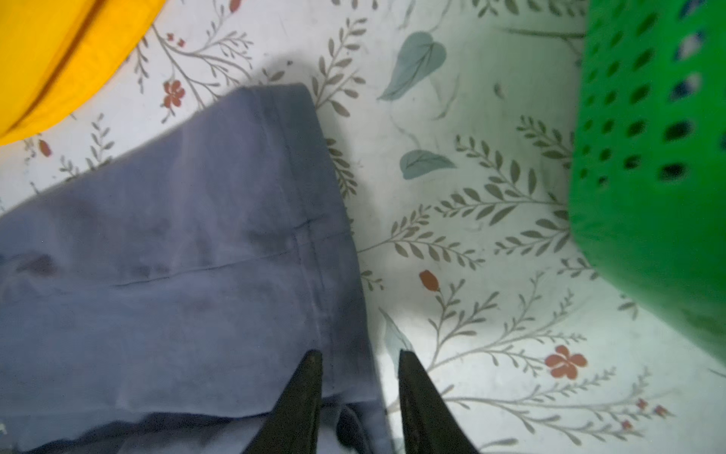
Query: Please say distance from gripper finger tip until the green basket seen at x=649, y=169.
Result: I'd put it at 9.6 centimeters.
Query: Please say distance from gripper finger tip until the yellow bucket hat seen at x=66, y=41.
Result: I'd put it at 19.7 centimeters.
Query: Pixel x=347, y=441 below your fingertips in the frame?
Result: Yes.
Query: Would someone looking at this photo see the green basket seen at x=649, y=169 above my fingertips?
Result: Yes.
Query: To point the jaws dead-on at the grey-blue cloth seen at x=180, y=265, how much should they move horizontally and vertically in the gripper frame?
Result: Move the gripper 8.2 centimeters to the left and 2.1 centimeters up.
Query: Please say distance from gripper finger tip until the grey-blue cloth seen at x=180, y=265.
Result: I'd put it at 9.0 centimeters.
